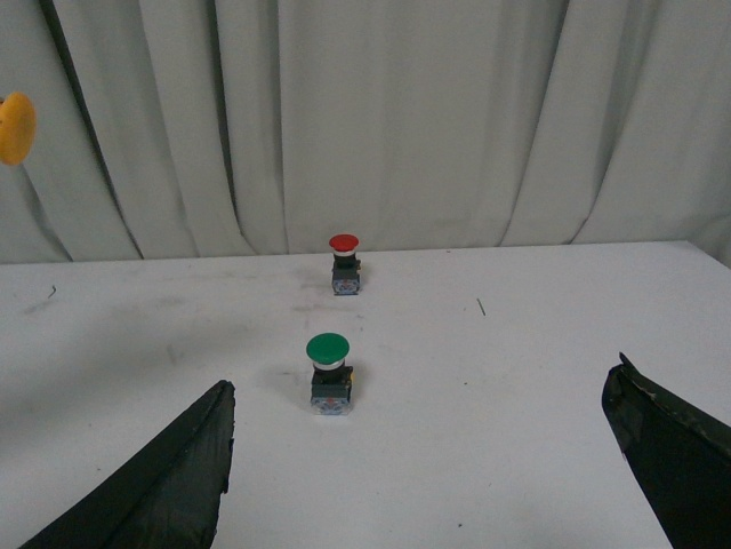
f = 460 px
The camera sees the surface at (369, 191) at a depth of 0.644 m.
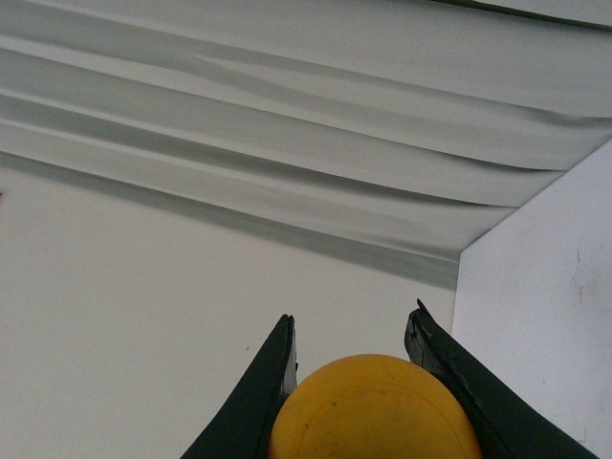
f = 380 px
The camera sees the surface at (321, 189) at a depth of 0.678 m.
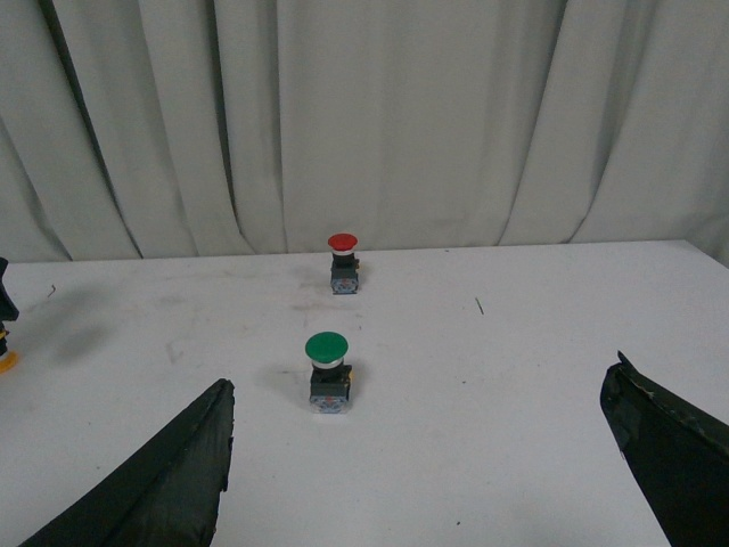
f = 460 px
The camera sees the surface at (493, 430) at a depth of 0.409 m.
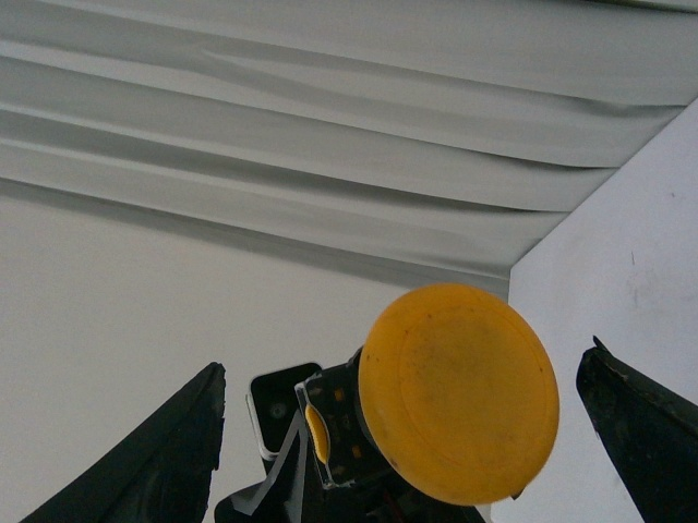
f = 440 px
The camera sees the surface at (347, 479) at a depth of 0.097 m.
